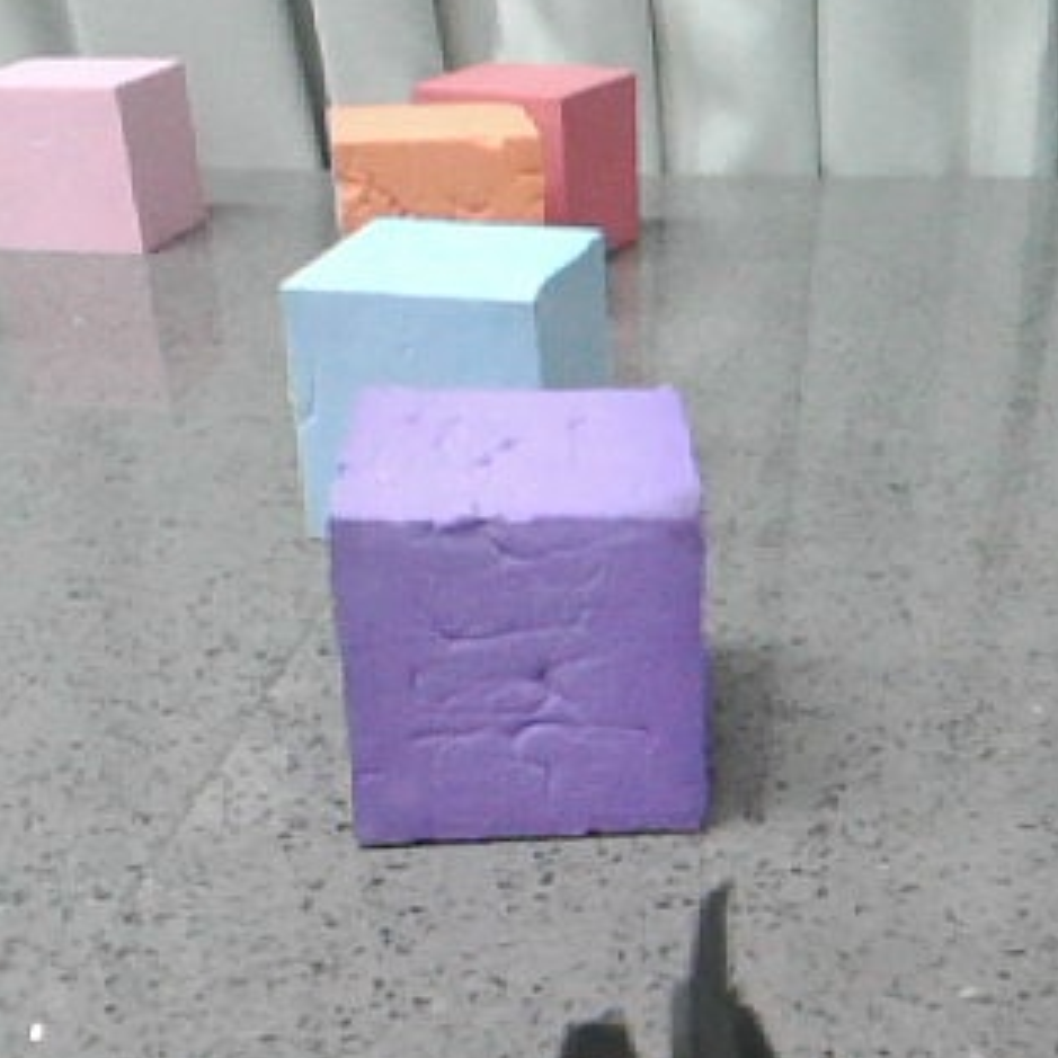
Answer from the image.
<question>Planning a pinch grasp: is the purple cube at x=515, y=525 narrower than the 10 cm finger gap?</question>
<answer>Yes</answer>
<question>What is the longest measurement of the purple cube at x=515, y=525? (in cm) Digits only.</question>
<answer>7.9</answer>
